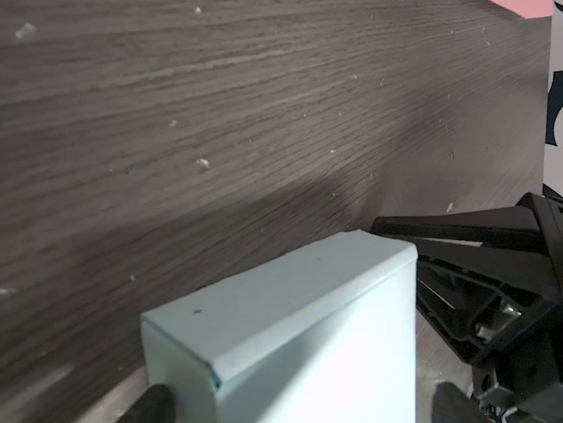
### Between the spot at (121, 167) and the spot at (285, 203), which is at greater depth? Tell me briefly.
The spot at (285, 203), it's more distant.

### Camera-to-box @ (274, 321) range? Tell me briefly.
95 mm.

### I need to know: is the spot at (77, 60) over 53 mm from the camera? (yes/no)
yes

